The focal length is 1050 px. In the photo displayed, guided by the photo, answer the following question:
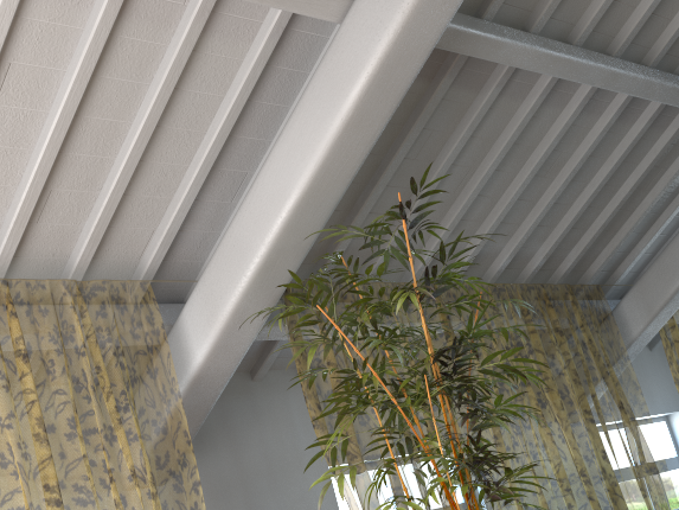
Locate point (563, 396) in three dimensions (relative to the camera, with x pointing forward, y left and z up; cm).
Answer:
(1184, -250, -159)

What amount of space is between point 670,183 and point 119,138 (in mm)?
4791

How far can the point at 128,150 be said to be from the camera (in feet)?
15.8

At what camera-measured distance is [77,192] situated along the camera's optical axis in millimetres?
4887

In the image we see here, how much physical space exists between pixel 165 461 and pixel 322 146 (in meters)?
6.00

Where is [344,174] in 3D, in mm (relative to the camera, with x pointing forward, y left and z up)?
(4935, -20, 372)

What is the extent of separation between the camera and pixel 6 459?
401 inches

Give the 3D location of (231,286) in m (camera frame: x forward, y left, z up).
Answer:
(5.17, 0.53, -0.16)

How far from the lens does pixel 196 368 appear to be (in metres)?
5.38

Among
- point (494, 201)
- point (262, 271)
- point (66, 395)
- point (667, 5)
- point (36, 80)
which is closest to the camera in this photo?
point (36, 80)

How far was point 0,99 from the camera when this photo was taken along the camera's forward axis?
14.1 feet

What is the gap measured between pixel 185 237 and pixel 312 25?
1316mm

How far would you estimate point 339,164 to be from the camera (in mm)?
4861

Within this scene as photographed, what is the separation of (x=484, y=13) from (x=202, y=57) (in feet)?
5.31

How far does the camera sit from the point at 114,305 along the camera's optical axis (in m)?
10.4

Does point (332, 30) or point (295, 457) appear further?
point (295, 457)

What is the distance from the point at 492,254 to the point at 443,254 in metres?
2.88

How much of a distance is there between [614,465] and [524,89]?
705 centimetres

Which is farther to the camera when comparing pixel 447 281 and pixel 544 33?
pixel 544 33

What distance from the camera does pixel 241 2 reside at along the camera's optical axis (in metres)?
4.67

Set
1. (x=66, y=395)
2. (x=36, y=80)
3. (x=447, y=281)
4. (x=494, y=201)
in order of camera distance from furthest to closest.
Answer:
(x=66, y=395), (x=494, y=201), (x=447, y=281), (x=36, y=80)

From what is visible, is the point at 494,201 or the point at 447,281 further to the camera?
the point at 494,201

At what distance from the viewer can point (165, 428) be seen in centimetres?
994
